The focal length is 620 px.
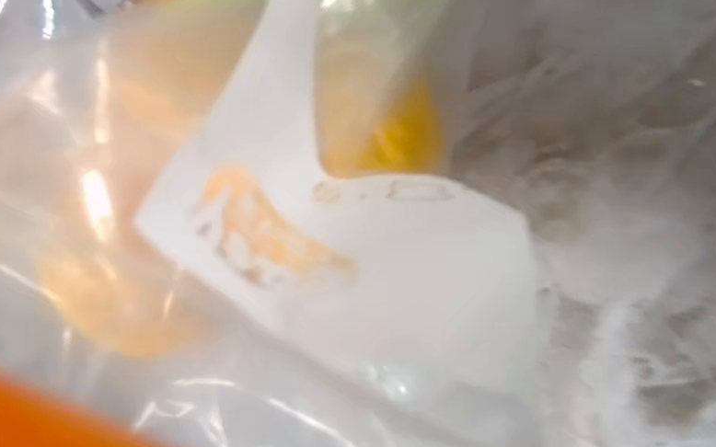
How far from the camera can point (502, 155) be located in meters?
0.207

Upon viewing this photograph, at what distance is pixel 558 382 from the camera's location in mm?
195

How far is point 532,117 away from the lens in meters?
0.199

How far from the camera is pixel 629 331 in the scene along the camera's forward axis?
181 millimetres

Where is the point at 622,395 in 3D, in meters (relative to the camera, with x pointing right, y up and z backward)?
(0.068, -0.043, -0.182)

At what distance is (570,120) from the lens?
19.1cm

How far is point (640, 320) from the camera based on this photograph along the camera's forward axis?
178 millimetres

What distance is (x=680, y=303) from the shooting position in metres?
0.172

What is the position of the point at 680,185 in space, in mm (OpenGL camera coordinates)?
(76, 8, -171)

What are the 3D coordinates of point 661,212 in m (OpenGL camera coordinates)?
(0.073, 0.002, -0.175)

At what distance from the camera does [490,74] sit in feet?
0.687

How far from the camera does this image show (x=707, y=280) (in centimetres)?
16.8
